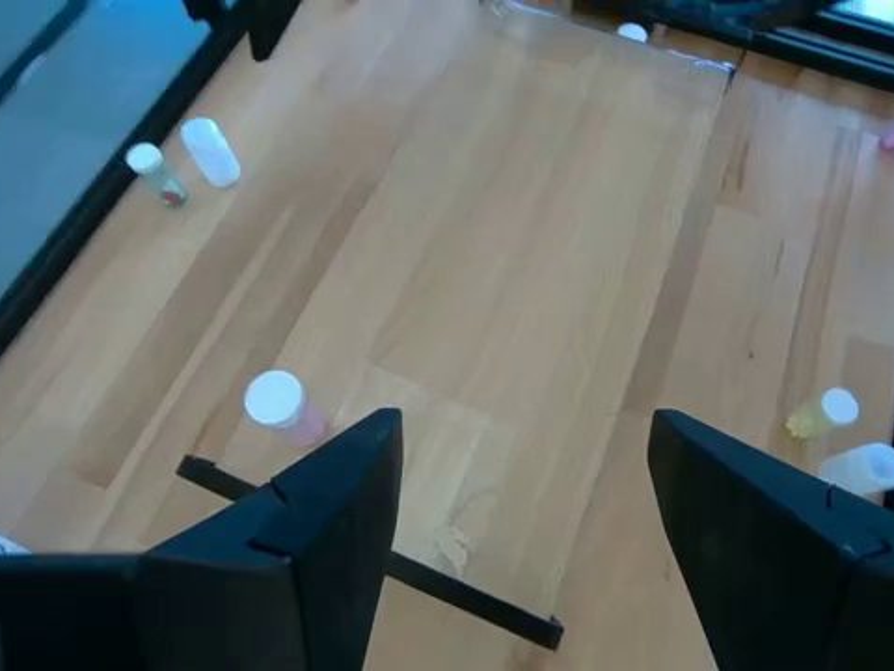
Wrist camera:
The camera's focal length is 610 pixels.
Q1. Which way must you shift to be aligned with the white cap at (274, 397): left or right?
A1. left

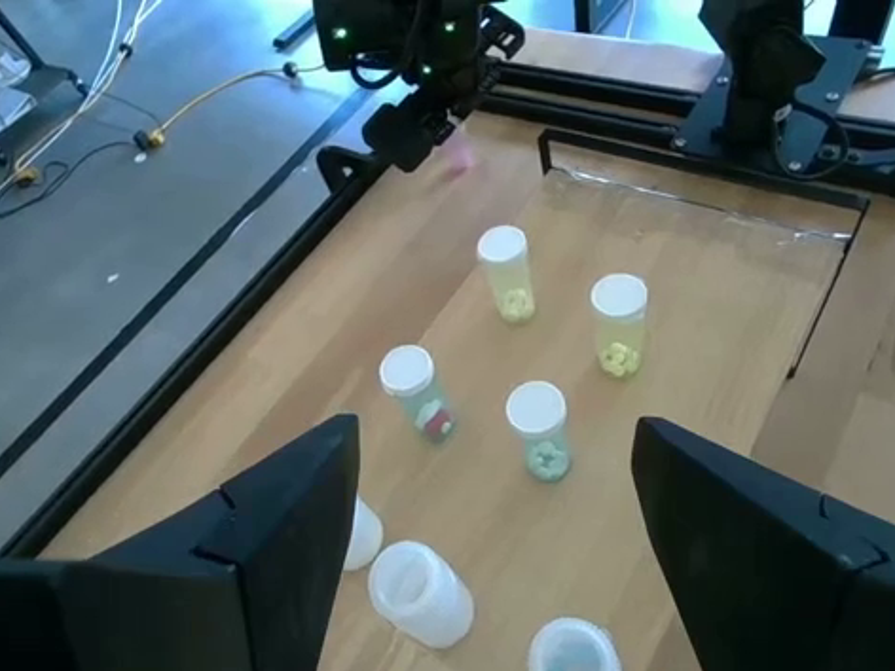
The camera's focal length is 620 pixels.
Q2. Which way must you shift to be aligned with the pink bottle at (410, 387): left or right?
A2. left

